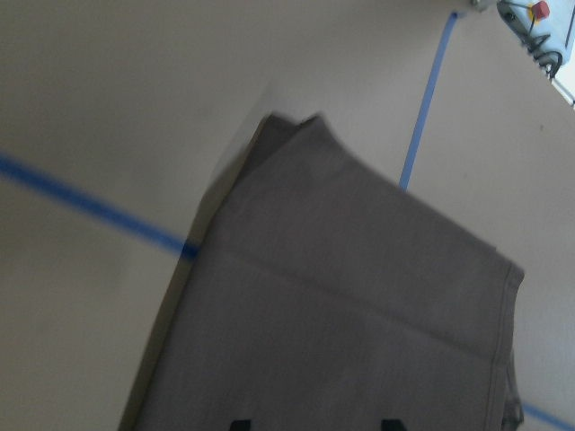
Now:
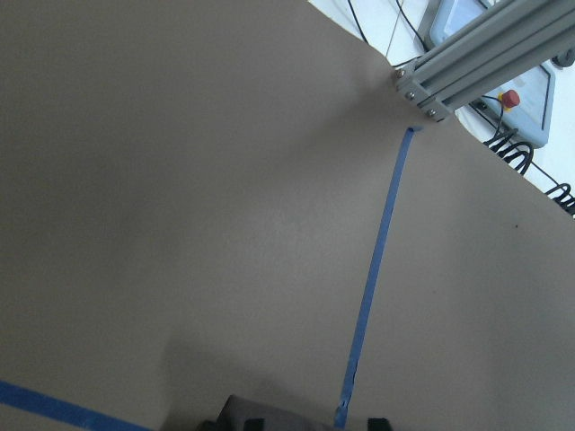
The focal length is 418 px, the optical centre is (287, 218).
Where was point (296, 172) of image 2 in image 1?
[347, 37]
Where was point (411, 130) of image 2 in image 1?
[455, 16]
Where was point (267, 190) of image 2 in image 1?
[320, 50]
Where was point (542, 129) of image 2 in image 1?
[565, 47]
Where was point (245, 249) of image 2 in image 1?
[300, 103]
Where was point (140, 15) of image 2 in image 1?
out of view
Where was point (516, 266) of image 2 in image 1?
[537, 165]
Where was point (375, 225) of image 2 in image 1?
[417, 103]
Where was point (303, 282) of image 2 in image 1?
[351, 145]
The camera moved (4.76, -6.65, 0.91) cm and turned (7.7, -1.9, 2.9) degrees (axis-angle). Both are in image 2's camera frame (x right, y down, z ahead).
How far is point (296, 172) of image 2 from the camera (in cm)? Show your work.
Same point in image 1: (347, 37)
Lens distortion: small
Without the rotation = (347, 37) rotated by (-7.7, 1.9, -2.9) degrees = (351, 97)
Disparity in y = 97 - 172 = -75 px
Pixels from centre = 97 - 218 = -121 px
Depth = (focal length · move down - pixels from centre · move ahead) / disparity = (418 · (-6.65) - (-121) · 0.91) / (-75) = (-2779.7 - (-110.11)) / (-75) = -2669.59 / (-75) = 35.6 cm
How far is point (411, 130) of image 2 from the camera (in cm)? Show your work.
Same point in image 1: (455, 16)
Lens distortion: small
Without the rotation = (455, 16) rotated by (-7.7, 1.9, -2.9) degrees = (453, 71)
Disparity in y = 71 - 130 = -59 px
Pixels from centre = 71 - 218 = -147 px
Depth = (focal length · move down - pixels from centre · move ahead) / disparity = (418 · (-6.65) - (-147) · 0.91) / (-59) = (-2779.7 - (-133.77)) / (-59) = -2645.93 / (-59) = 44.8 cm
